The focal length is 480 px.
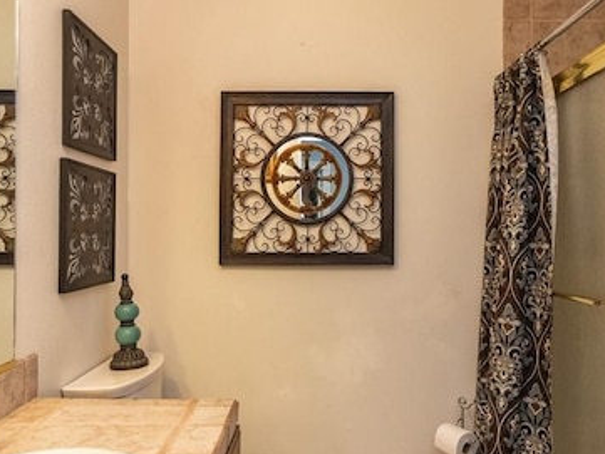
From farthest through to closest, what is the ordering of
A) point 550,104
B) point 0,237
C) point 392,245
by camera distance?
point 392,245 > point 550,104 > point 0,237

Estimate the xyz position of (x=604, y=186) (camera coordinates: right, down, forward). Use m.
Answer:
(0.95, -0.13, 1.42)

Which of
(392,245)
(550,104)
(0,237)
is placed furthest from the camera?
(392,245)

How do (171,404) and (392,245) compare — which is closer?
(171,404)

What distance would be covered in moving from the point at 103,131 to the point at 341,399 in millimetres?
1359

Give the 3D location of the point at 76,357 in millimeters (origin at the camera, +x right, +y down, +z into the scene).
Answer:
(-715, 427, 1637)

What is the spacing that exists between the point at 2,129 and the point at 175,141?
32.7 inches

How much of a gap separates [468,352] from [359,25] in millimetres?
1425

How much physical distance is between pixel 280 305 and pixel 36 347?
2.84 ft

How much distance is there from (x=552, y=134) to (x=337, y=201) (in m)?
0.83

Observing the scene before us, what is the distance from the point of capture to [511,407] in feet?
4.86

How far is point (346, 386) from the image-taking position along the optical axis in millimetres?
1956

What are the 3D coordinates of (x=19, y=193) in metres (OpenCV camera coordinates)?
(-0.72, -0.08, 1.38)

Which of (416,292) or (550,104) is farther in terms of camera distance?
(416,292)

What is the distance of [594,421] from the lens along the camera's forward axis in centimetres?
143

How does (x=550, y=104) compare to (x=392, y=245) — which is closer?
(x=550, y=104)

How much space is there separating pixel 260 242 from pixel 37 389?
2.95 ft

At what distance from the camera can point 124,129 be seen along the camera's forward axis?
2.08 meters

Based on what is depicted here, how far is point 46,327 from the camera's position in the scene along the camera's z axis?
148 centimetres

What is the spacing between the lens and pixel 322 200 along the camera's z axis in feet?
6.44

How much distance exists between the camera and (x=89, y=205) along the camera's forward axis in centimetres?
174

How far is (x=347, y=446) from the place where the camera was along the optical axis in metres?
1.94

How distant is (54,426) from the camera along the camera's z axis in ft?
3.81
